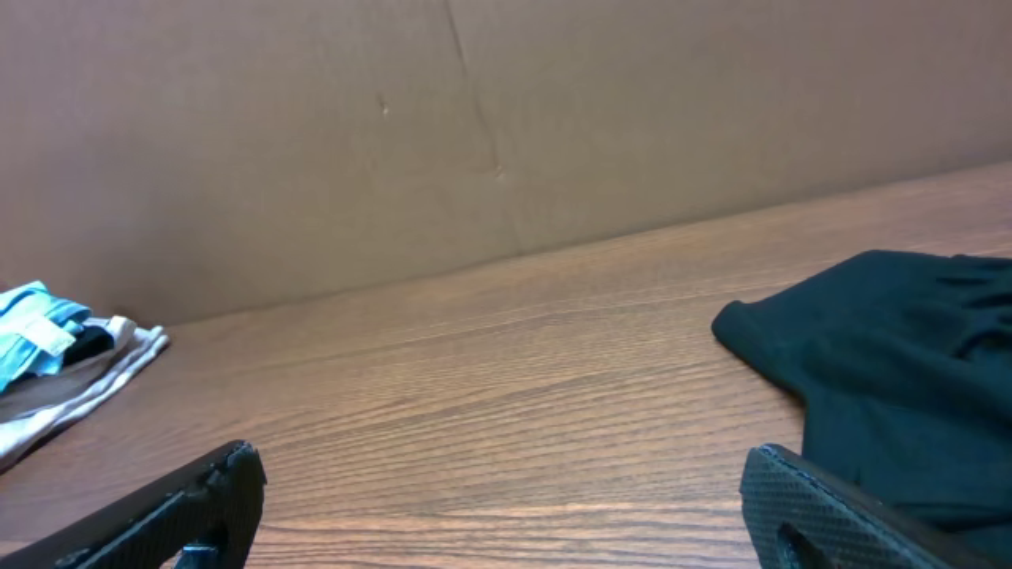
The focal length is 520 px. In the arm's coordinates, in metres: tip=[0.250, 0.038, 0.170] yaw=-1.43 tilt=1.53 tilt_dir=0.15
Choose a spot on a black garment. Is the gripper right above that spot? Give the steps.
Black garment: at (886, 380)
Spot straight below the gripper: below the picture
Error right in the picture ≈ 0.185 m
Error up in the picture ≈ 0.173 m
Picture right, in the arm's axes = (cos(yaw), sin(yaw)) = (cos(-1.43), sin(-1.43)) = (0.140, -0.990)
Picture up, in the arm's axes = (-sin(yaw), cos(yaw)) = (0.990, 0.140)
Move = error right * picture right + error up * picture up = 0.185 * (0.140, -0.990) + 0.173 * (0.990, 0.140) = (0.197, -0.159) m
New position = tip + move = (0.250, 0.038) + (0.197, -0.159) = (0.447, -0.121) m
Length of the move = sqrt(0.197^2 + (-0.159)^2) = 0.253 m
Lined up (within 0.02 m)? 0.253 >= 0.02, so no
